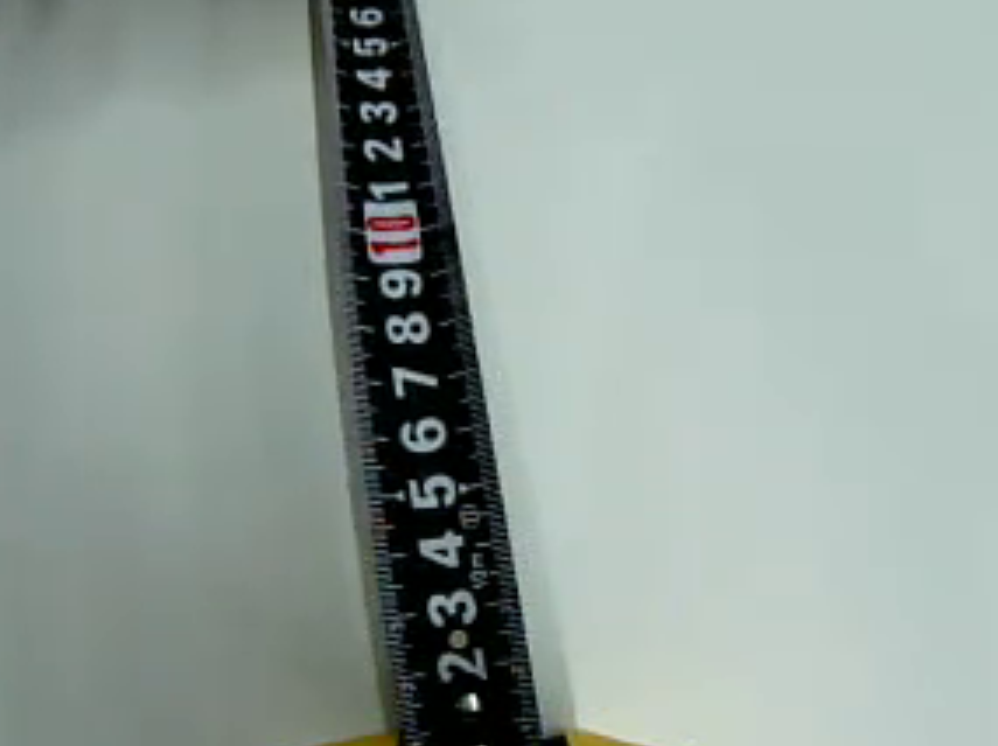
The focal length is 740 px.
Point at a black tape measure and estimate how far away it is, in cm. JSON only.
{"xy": [432, 523], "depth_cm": 11.5}
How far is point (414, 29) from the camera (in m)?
0.146
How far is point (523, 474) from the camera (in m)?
0.139
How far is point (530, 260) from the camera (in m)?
0.150
